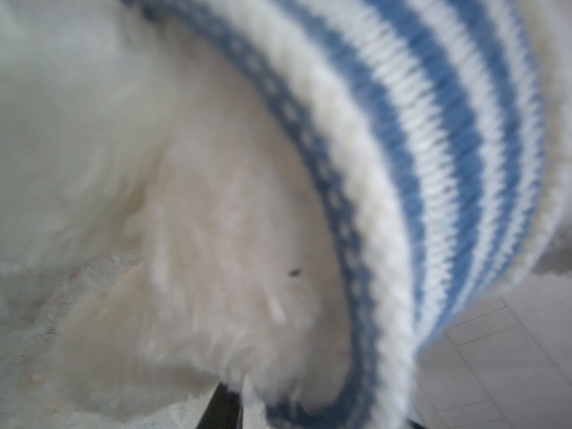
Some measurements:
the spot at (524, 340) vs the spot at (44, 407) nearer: the spot at (44, 407)
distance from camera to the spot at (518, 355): 54.1cm
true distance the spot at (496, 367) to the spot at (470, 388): 7.6cm
